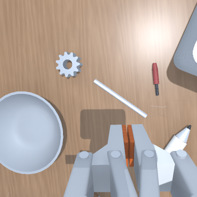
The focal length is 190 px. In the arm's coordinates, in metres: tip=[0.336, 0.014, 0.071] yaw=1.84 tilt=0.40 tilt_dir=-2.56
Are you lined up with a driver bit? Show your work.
Driver bit: at (120, 98)
Going straight down, the gripper lands at: (129, 105)
Gap right in the image ≈ -0.010 m
Gap up in the image ≈ 0.009 m
Image right, in the arm's axes = (cos(yaw), sin(yaw)) = (cos(1.84), sin(1.84)) = (-0.266, 0.964)
Image up, in the arm's axes = (-sin(yaw), cos(yaw)) = (-0.964, -0.266)
Move = gap right × image right + gap up × image up = -0.010 × (-0.266, 0.964) + 0.009 × (-0.964, -0.266) = (-0.006, -0.012) m
New position = tip + move = (0.336, 0.014) + (-0.006, -0.012) = (0.330, 0.002) m
Length of the move = √((-0.006)² + (-0.012)²) = 0.013 m
Lined up (within 0.02 m)? 0.013 < 0.02, so yes
